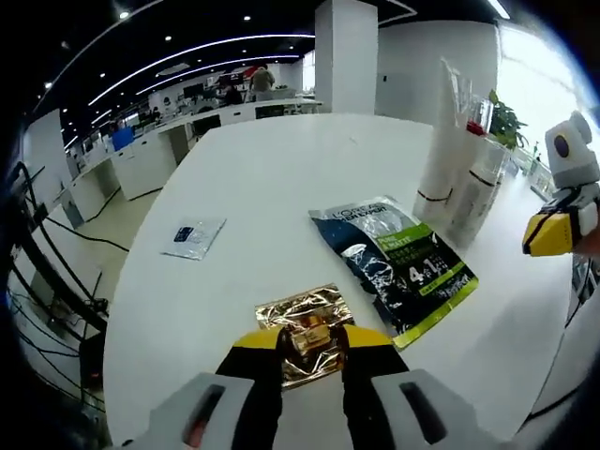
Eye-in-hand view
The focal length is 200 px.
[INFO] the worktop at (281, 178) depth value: 28.1 centimeters
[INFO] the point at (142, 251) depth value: 17.1 centimeters
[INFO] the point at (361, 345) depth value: 8.2 centimeters
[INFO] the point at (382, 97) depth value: 249.3 centimeters
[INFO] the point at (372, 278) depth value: 14.5 centimeters
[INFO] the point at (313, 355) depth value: 10.6 centimeters
